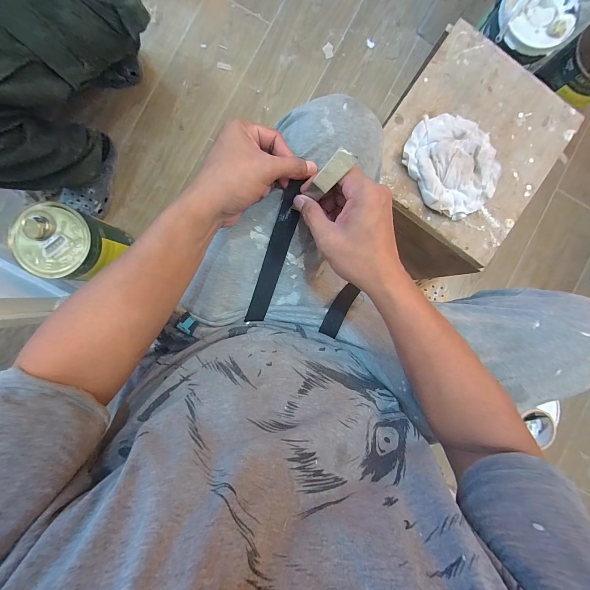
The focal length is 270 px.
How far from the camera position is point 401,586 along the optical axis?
0.525 ft

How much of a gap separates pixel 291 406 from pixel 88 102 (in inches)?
38.68

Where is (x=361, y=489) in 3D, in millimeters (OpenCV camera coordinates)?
(58, 171, 234)

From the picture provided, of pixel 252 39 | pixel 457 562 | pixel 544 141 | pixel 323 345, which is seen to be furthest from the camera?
pixel 252 39

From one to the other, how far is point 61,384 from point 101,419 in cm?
4.6

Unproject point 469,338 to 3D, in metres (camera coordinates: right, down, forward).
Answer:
(0.229, 0.057, 0.351)

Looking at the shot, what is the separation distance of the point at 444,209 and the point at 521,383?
0.986ft

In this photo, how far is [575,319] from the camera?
30.9cm

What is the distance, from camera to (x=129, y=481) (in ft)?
0.567

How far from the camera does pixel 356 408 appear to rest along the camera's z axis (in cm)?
28.2

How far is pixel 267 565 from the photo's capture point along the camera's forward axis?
0.162 m

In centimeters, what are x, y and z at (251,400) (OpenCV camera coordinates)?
(-4.2, 10.0, 25.2)

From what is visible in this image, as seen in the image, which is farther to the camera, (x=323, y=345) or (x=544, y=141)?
(x=544, y=141)

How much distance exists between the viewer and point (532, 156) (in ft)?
1.646

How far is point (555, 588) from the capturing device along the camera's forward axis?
17.4 cm

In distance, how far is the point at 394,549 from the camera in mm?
180

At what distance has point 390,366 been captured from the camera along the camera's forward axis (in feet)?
1.217

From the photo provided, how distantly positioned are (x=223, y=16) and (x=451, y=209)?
89.0 cm

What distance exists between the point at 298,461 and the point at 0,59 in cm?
66.5

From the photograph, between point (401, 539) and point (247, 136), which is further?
point (247, 136)

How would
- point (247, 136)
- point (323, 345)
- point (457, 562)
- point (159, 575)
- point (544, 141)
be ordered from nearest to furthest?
point (159, 575)
point (457, 562)
point (247, 136)
point (323, 345)
point (544, 141)

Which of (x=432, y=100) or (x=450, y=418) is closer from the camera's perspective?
(x=450, y=418)

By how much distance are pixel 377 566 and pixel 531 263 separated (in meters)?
1.020
